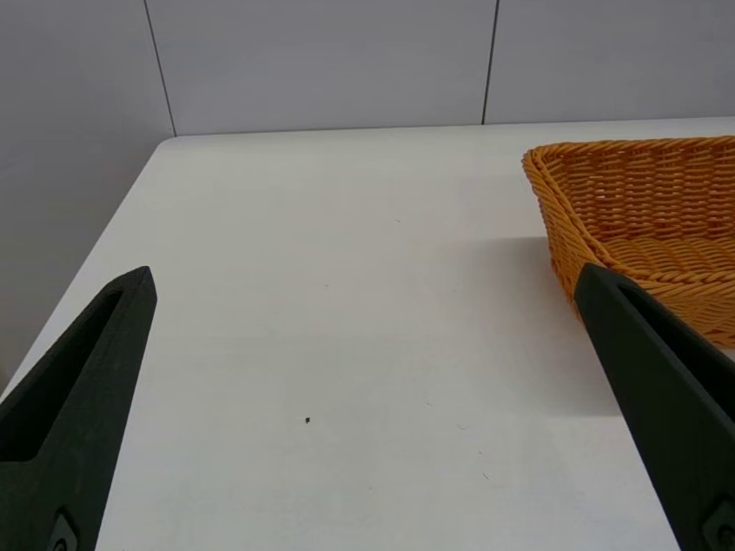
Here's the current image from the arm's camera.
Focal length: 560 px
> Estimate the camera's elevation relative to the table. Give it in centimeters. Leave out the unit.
29.1
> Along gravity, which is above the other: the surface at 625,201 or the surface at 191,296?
surface at 625,201
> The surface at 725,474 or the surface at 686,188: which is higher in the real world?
surface at 725,474
